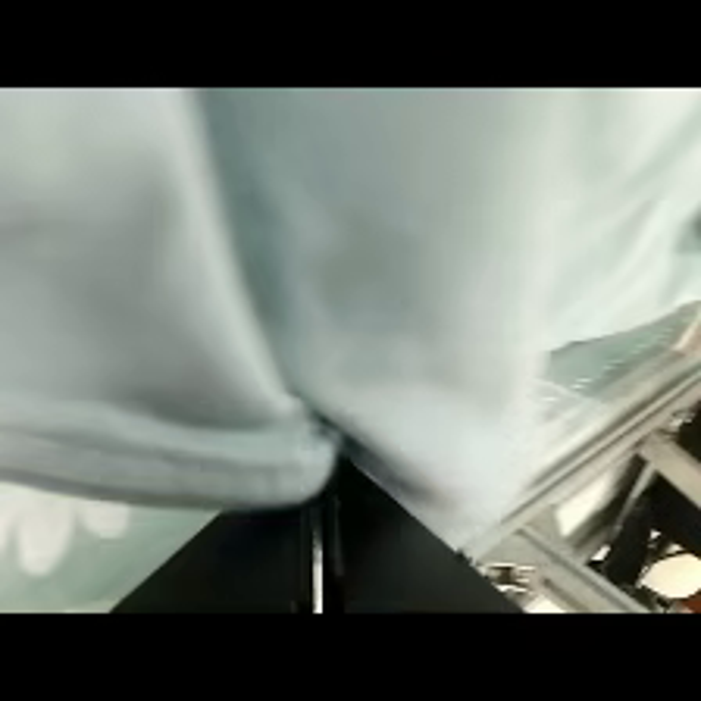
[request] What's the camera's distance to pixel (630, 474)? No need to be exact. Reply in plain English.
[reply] The z-distance from the camera to pixel (630, 474) is 0.59 m.
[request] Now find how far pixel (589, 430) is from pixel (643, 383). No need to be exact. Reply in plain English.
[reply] Taking depth into account, pixel (643, 383) and pixel (589, 430) are 0.06 m apart.
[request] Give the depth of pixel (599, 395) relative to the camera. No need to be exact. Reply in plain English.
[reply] Seen from the camera, pixel (599, 395) lies at a depth of 0.44 m.
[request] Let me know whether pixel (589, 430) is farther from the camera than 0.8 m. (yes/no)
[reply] No
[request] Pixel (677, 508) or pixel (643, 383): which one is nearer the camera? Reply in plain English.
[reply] Depth-wise, of pixel (677, 508) and pixel (643, 383), the nearer is pixel (643, 383).
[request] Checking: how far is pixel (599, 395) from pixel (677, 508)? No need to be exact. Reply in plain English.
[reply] Taking depth into account, pixel (599, 395) and pixel (677, 508) are 0.21 m apart.
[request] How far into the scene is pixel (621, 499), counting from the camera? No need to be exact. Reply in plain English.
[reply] Measured from the camera, pixel (621, 499) is 0.61 m away.
